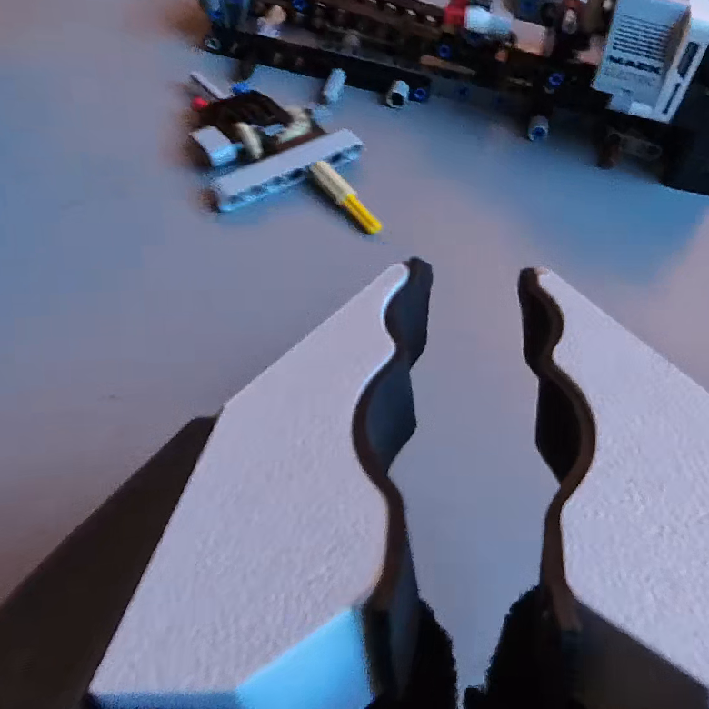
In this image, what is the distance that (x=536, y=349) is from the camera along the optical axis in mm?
120

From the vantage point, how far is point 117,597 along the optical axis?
0.077 m

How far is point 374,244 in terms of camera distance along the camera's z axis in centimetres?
24.0

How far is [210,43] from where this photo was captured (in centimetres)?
29.1

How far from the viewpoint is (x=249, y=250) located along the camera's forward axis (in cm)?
23.4

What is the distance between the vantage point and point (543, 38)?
0.291 m

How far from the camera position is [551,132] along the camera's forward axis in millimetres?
284

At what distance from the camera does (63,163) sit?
9.89 inches

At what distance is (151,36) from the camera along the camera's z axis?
297mm
